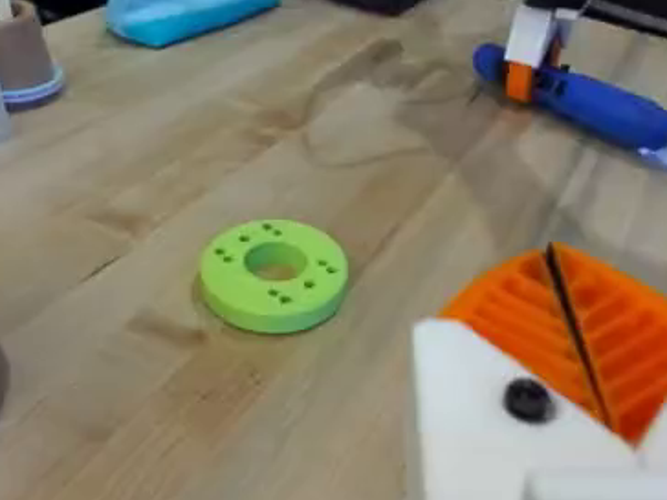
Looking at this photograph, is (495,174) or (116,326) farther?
(495,174)

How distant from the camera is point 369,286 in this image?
0.425m

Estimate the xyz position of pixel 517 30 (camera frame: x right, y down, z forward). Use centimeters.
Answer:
(16.8, -20.0, 59.5)

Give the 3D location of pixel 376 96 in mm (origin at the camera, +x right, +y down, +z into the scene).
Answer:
(42, -148, 638)

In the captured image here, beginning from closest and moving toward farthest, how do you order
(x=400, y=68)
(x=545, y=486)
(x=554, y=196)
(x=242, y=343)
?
(x=545, y=486) < (x=242, y=343) < (x=554, y=196) < (x=400, y=68)

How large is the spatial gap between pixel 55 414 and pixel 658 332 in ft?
0.955

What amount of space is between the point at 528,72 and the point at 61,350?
45.5cm

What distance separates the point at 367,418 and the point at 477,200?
23.0 centimetres

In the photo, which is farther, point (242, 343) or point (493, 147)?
point (493, 147)

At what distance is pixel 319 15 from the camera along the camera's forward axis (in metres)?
0.792

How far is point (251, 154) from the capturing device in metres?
0.536

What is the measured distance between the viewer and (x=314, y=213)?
0.482 m

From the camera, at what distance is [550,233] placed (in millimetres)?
486

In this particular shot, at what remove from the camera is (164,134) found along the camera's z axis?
1.804 ft

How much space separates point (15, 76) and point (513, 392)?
0.547 meters

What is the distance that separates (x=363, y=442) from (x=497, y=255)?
0.613 ft

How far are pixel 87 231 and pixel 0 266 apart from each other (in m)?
0.054

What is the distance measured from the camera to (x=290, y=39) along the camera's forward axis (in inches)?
28.67

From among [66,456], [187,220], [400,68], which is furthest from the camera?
[400,68]

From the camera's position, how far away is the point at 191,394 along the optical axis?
0.350 meters

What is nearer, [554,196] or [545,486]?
[545,486]

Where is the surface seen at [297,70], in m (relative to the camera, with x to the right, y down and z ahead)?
(-0.035, -0.179, 0.667)

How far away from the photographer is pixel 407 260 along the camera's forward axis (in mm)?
447
